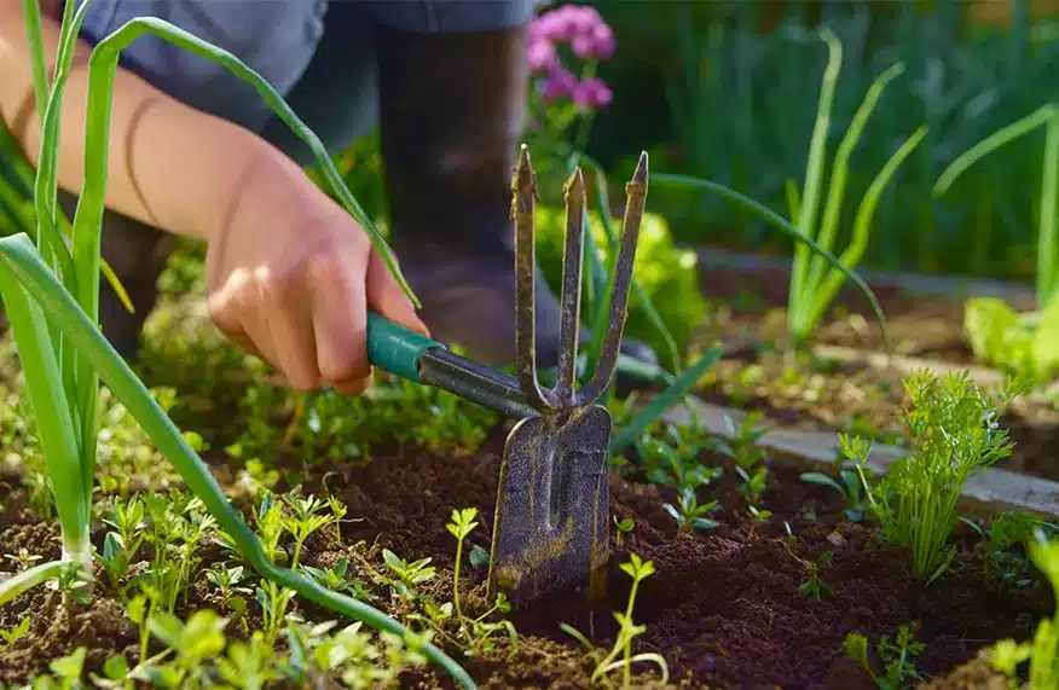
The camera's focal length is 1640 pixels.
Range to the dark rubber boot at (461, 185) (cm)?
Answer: It's about 125.3 centimeters away.
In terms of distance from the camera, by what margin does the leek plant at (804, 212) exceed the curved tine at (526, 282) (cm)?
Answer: 48.0 centimeters.
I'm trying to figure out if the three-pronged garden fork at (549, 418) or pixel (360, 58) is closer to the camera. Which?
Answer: The three-pronged garden fork at (549, 418) sits closer.
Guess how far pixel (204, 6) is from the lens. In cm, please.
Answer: Looks like 96.8 centimeters.
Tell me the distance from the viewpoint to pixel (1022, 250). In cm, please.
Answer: 171.0 centimeters.
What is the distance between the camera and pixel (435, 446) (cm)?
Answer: I'd say 97.9 centimeters.
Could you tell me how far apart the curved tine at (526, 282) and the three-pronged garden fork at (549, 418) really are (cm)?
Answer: About 7.1 centimeters.
